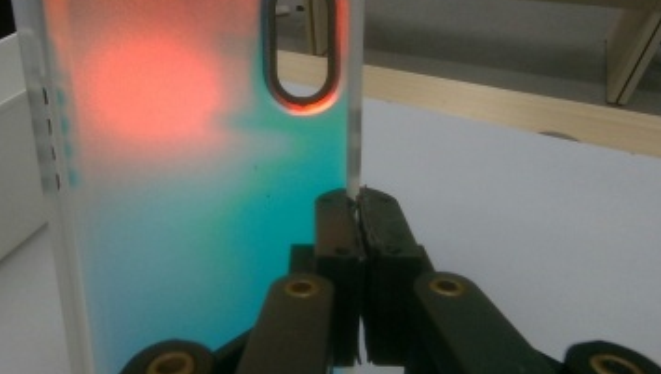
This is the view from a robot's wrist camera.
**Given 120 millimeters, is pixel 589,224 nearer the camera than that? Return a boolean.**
false

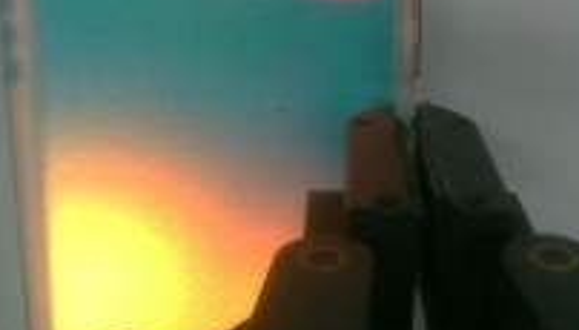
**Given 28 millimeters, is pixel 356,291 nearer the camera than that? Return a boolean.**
false

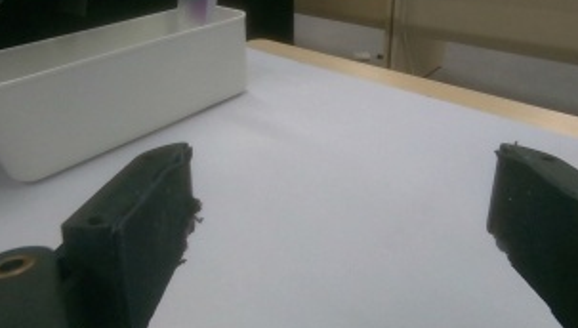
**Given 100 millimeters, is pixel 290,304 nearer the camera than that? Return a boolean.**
false

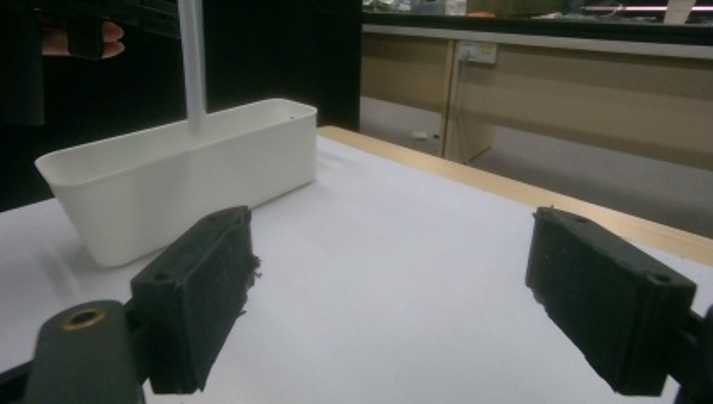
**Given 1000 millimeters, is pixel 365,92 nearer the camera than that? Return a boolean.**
false

